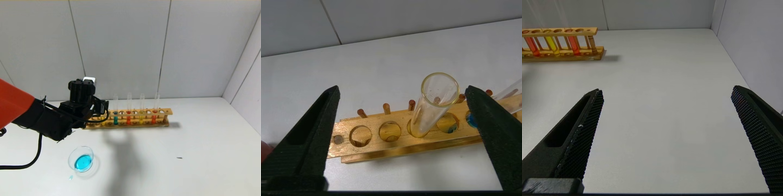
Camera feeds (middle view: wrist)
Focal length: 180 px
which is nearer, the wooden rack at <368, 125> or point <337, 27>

Going with the wooden rack at <368, 125>.

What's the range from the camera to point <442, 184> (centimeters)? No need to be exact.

The depth is 24 cm.

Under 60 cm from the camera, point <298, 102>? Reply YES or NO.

YES

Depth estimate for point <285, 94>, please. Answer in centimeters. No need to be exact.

31 cm.

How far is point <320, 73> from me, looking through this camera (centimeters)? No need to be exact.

About 32 cm from the camera.

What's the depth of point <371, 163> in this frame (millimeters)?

About 253 mm from the camera.

